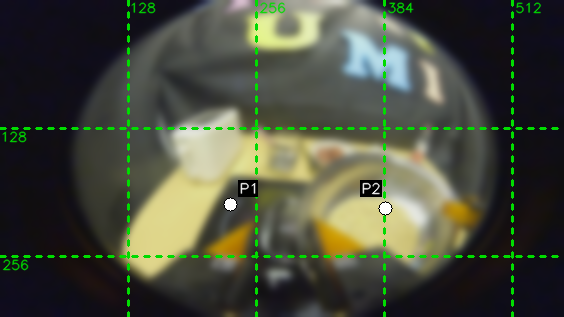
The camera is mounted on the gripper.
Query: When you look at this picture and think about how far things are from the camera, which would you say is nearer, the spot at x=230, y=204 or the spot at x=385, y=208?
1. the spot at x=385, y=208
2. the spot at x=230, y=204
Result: 1.
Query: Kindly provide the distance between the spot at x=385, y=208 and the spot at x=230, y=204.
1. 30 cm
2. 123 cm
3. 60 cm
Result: 1.
